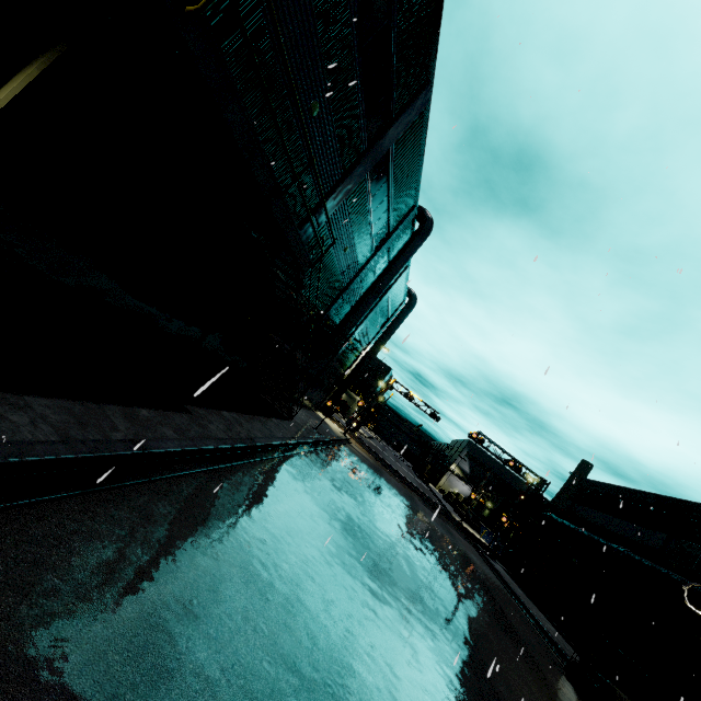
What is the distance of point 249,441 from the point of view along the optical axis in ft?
33.6

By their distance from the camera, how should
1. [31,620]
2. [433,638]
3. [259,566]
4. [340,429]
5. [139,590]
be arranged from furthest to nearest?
[340,429]
[433,638]
[259,566]
[139,590]
[31,620]

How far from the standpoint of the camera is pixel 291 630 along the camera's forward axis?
4.96 metres

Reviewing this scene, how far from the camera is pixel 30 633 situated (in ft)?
9.08

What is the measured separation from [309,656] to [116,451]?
12.9 ft

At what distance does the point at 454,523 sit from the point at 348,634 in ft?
108

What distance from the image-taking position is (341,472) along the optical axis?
18016 millimetres

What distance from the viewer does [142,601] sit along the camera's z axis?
12.1ft

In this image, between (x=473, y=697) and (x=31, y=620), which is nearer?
(x=31, y=620)

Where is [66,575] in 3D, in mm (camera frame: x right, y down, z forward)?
(-2734, 2165, 3371)

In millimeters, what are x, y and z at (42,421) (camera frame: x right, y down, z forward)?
(-4065, 931, 4621)

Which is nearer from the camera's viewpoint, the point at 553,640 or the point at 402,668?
the point at 402,668

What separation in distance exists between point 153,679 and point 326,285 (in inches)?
672

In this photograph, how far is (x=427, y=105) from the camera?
15.3 m

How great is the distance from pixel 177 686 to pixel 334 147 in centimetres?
1355

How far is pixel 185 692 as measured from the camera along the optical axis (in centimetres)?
321

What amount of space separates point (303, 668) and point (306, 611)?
1.09 metres

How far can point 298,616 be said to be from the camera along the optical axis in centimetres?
534

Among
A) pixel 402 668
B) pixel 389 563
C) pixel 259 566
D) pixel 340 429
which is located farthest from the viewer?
pixel 340 429

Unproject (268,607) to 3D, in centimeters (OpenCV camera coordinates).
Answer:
(-117, 369, 504)

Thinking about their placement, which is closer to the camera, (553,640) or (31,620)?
(31,620)

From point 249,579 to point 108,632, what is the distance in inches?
92.4

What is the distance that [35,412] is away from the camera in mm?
4680
